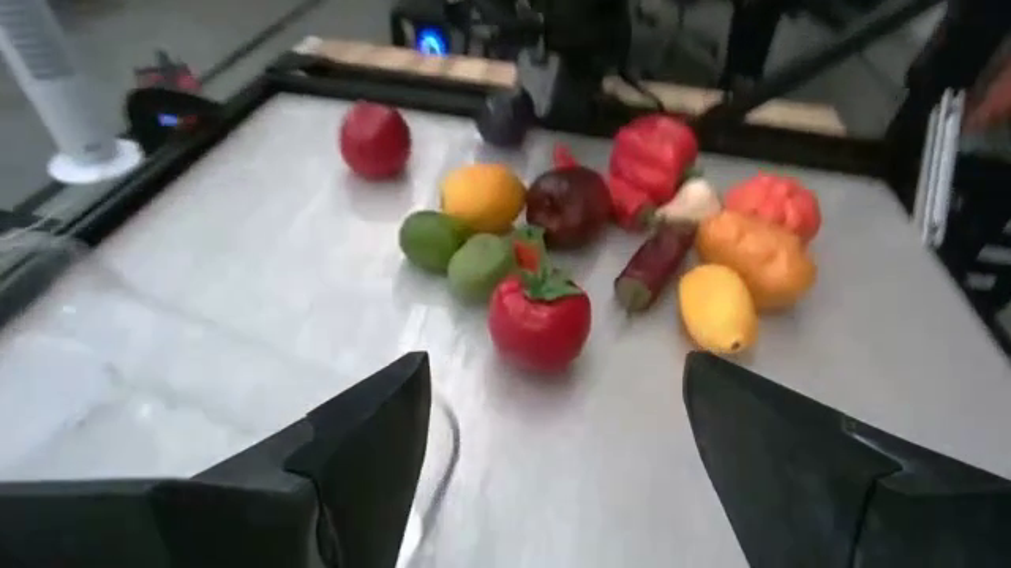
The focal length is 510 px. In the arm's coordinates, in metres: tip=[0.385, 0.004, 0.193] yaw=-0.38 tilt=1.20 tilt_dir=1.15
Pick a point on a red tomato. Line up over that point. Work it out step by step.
Red tomato: pixel (539, 316)
Where the gripper would land: below the picture
Error right in the picture: about 0.020 m
Error up in the picture: about 0.157 m
Picture right, in the arm's axes = (cos(yaw), sin(yaw)) = (cos(-0.38), sin(-0.38)) = (0.929, -0.371)
Picture up, in the arm's axes = (-sin(yaw), cos(yaw)) = (0.371, 0.929)
Move = error right * picture right + error up * picture up = 0.020 * (0.929, -0.371) + 0.157 * (0.371, 0.929) = (0.077, 0.138) m
New position = tip + move = (0.385, 0.004) + (0.077, 0.138) = (0.462, 0.142) m
Distance to move = sqrt(0.077^2 + 0.138^2) = 0.158 m
Lined up already (within 0.02 m)? 0.158 >= 0.02, so no
